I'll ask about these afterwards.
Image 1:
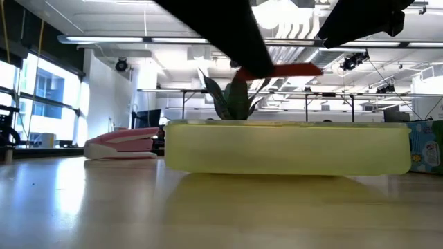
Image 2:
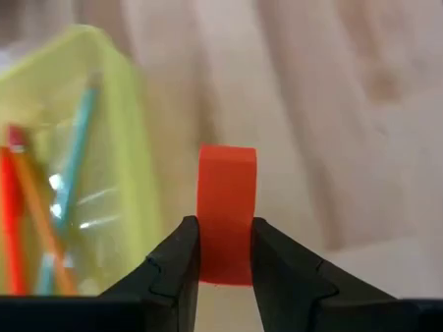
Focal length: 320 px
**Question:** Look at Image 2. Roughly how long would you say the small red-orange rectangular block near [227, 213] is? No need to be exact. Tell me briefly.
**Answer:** 0.04 m end to end.

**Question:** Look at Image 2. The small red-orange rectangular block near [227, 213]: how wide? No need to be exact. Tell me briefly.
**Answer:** It's about 0.02 m across.

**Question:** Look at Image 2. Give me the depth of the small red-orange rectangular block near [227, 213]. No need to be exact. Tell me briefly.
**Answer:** It's roughly 0.10 m from the lens.

